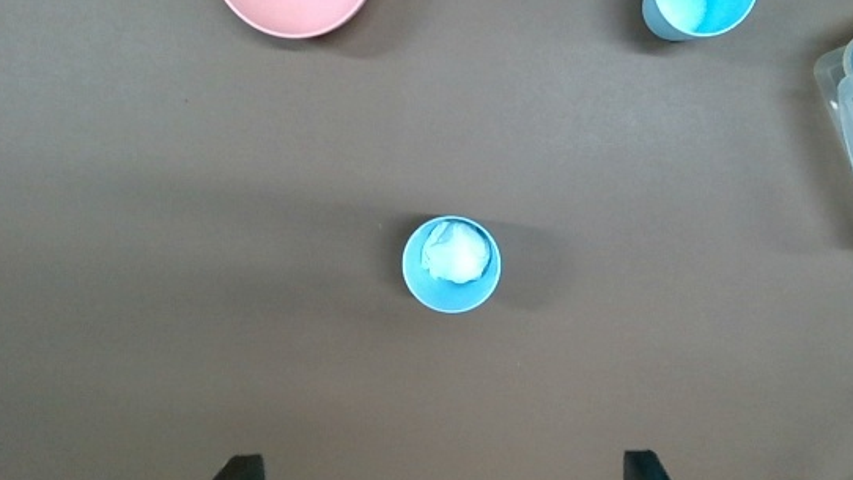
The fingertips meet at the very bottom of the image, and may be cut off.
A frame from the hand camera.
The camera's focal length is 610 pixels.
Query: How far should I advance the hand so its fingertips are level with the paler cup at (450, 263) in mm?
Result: 368 mm
